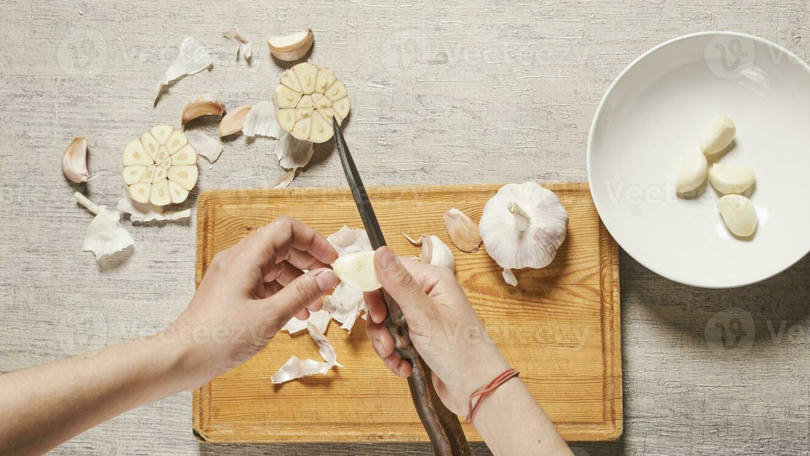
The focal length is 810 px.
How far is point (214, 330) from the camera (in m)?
0.49
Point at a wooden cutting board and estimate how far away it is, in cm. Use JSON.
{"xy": [372, 395], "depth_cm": 59.8}
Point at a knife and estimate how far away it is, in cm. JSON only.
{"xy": [397, 328], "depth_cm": 52.6}
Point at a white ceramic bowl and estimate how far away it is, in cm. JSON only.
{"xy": [761, 143], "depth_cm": 59.7}
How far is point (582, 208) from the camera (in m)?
0.60
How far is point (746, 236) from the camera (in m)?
0.59
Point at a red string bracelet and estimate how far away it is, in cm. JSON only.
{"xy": [488, 391], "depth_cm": 49.7}
